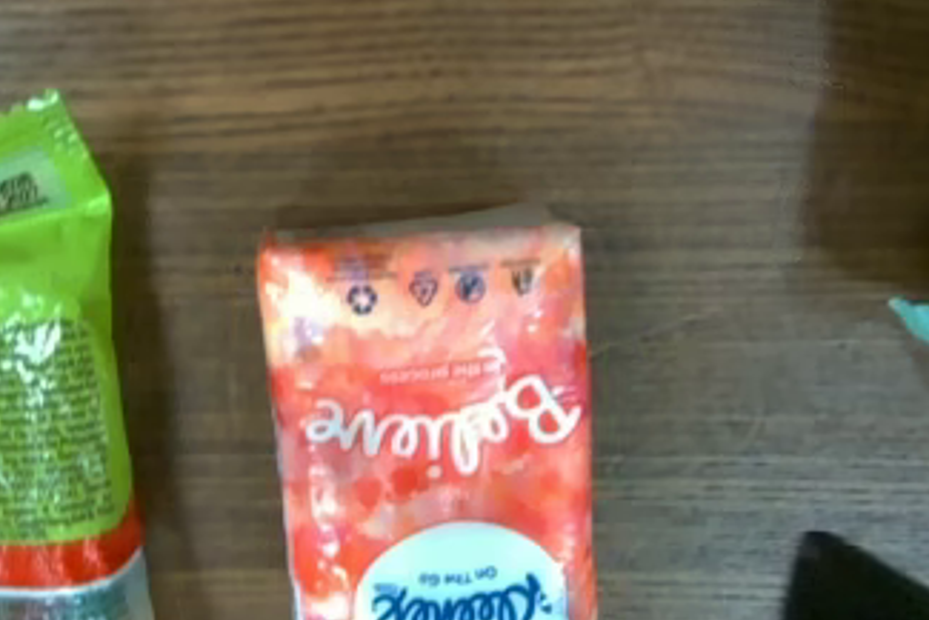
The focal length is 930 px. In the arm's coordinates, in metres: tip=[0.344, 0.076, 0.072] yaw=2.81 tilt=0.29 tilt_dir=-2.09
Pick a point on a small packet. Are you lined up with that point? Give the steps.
Small packet: pixel (424, 312)
Spot straight below the gripper: (330, 403)
Gap right in the image ~ 0.014 m
Gap up in the image ~ 0.015 m
Image right, in the arm's axes = (cos(yaw), sin(yaw)) = (cos(2.81), sin(2.81)) = (-0.946, 0.326)
Image up, in the arm's axes = (-sin(yaw), cos(yaw)) = (-0.326, -0.946)
Move = gap right * image right + gap up * image up = 0.014 * (-0.946, 0.326) + 0.015 * (-0.326, -0.946) = (-0.018, -0.010) m
Target = tip + move = (0.344, 0.076) + (-0.018, -0.010) = (0.326, 0.066) m
Distance to move = sqrt((-0.018)**2 + (-0.010)**2) = 0.021 m
Lined up (within 0.02 m)? 0.021 >= 0.02, so no
